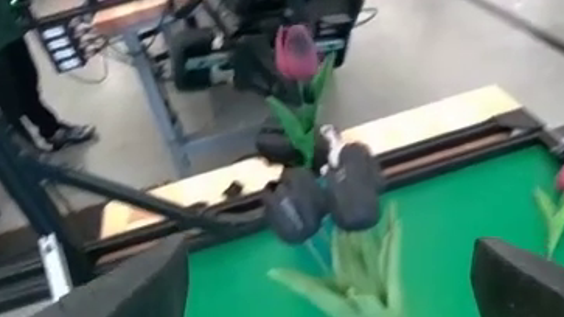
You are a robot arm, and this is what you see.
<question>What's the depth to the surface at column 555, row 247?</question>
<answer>0.619 m</answer>
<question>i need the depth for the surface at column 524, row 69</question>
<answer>2.482 m</answer>
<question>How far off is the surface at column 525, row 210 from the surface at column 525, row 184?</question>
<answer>0.055 m</answer>
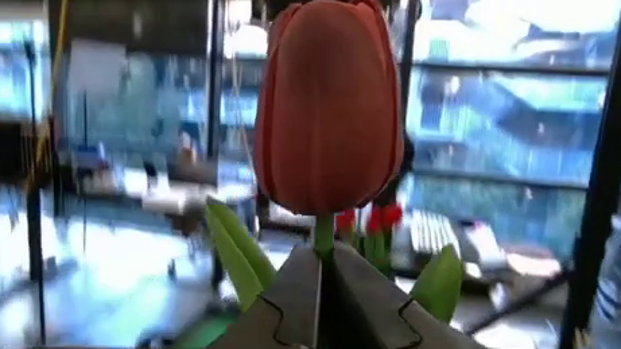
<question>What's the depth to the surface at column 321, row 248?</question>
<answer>0.097 m</answer>
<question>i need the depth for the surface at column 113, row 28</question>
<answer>3.490 m</answer>
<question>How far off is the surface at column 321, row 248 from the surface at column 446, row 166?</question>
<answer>3.662 m</answer>
